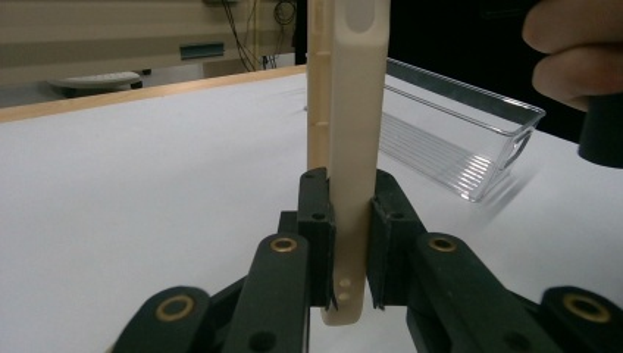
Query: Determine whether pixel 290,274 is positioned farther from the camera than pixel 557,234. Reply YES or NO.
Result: NO
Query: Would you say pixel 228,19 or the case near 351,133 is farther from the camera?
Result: pixel 228,19
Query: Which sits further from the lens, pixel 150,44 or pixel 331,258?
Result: pixel 150,44
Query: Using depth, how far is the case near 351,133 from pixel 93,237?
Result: 8.6 in
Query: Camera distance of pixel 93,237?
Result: 8.6 in
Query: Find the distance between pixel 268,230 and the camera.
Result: 9.5 in
